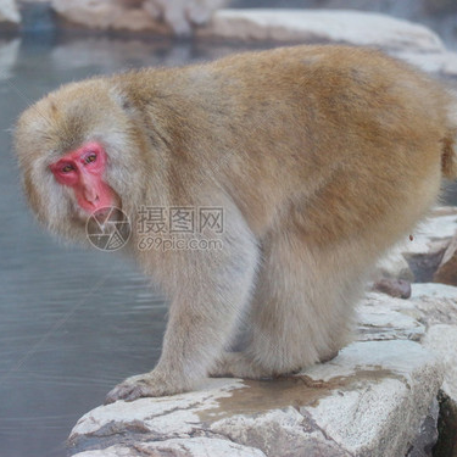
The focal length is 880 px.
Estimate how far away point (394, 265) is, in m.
5.379
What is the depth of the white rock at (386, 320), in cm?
437.5
